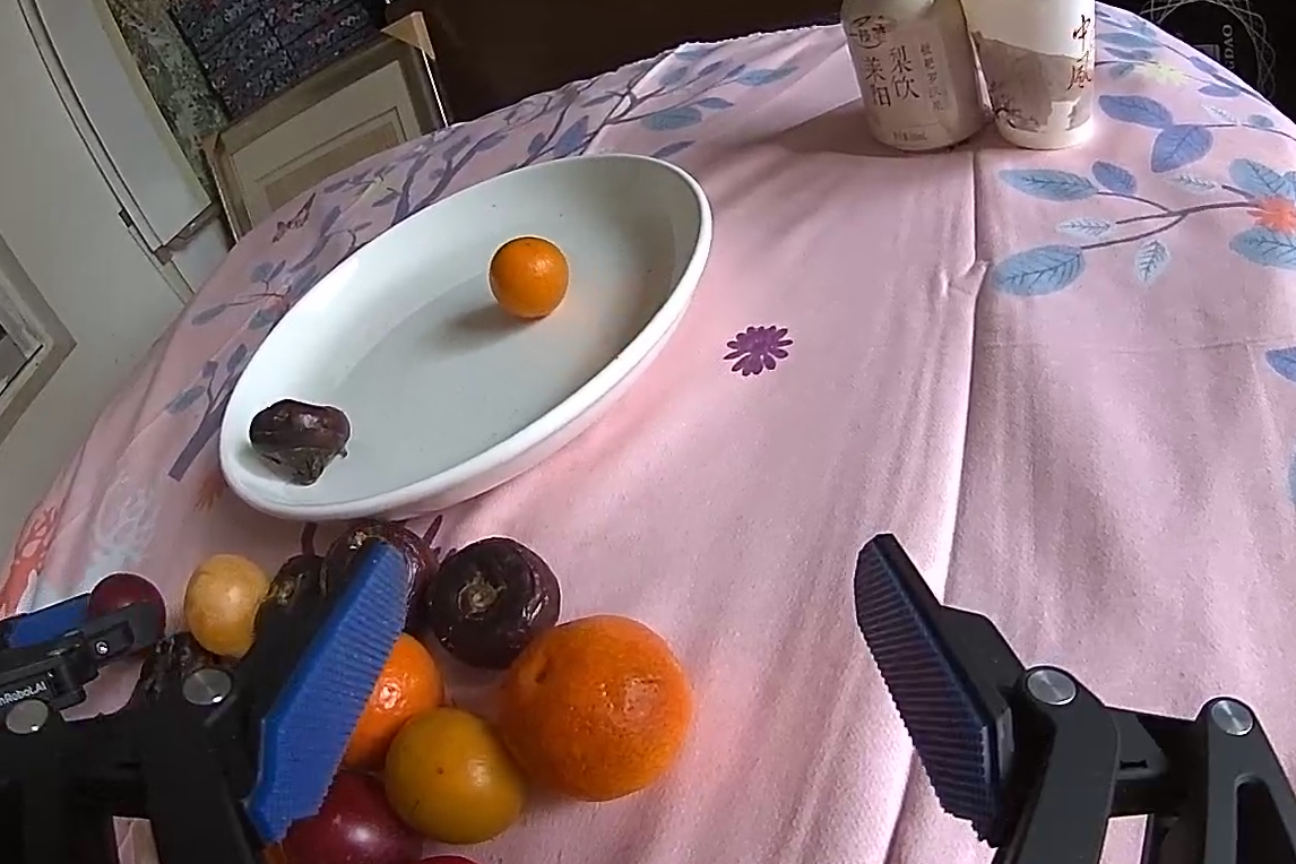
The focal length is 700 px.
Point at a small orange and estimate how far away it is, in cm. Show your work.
Position in the image: (525, 268)
Edges: (528, 236), (528, 319)
Apparent span = 319 - 236 = 83 px
Real span: about 3.8 cm
Depth = focal length * real span / apparent span = 700 * 3.8 / 83 = 32.0 cm
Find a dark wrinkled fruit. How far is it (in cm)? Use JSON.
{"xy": [493, 594], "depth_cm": 19.3}
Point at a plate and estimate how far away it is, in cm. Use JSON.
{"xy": [456, 395], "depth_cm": 30.1}
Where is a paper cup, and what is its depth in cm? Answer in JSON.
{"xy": [1027, 7], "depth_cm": 23.1}
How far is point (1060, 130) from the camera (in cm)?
26.9
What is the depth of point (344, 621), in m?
0.09
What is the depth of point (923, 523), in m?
0.18
